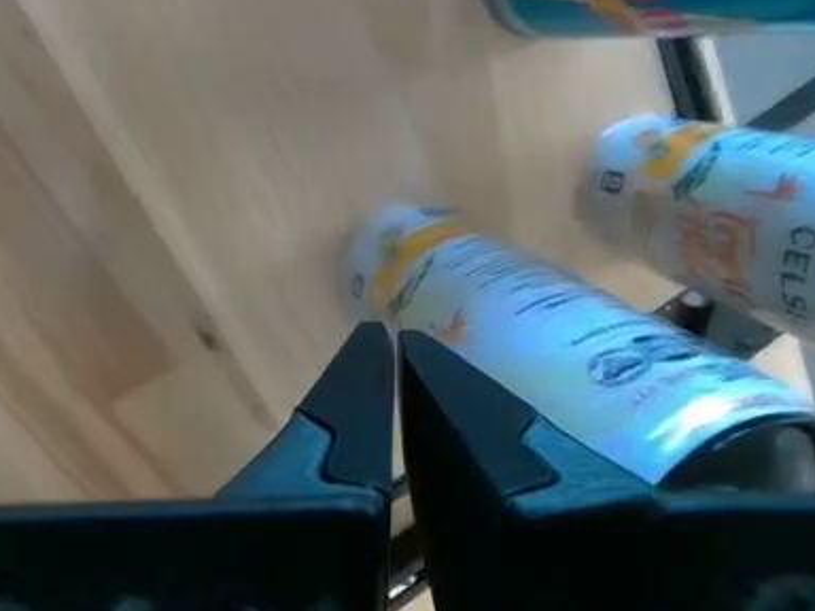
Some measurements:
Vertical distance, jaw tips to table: 18.1 cm.
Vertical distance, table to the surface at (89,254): 0.0 cm.
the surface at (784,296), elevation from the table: 14.4 cm.
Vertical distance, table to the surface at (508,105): 4.6 cm.
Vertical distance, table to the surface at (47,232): 0.0 cm.
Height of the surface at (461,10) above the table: 4.6 cm.
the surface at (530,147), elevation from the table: 4.7 cm.
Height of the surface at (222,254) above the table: 4.5 cm.
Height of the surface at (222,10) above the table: 4.5 cm.
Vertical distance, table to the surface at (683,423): 19.2 cm.
